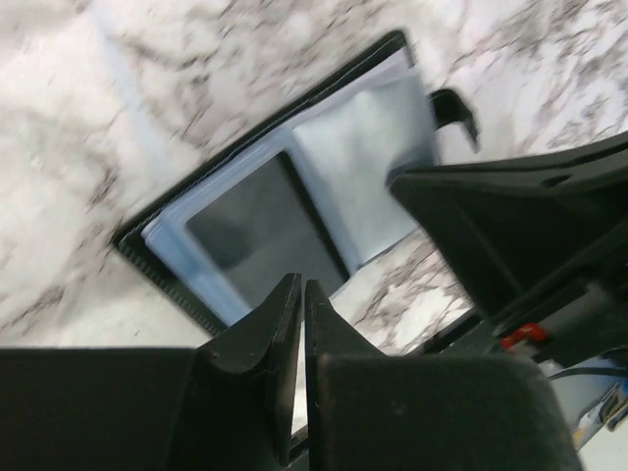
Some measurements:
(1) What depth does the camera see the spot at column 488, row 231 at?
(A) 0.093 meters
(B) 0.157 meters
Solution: (B) 0.157 meters
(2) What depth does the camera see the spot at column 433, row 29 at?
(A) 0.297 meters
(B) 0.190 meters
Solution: (B) 0.190 meters
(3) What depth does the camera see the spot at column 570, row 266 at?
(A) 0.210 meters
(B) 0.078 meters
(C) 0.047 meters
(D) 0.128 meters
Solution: (D) 0.128 meters
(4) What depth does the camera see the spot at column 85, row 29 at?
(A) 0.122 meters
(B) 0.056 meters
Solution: (A) 0.122 meters
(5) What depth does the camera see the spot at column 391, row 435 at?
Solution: 0.029 meters
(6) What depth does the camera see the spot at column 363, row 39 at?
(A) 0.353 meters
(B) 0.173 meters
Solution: (B) 0.173 meters
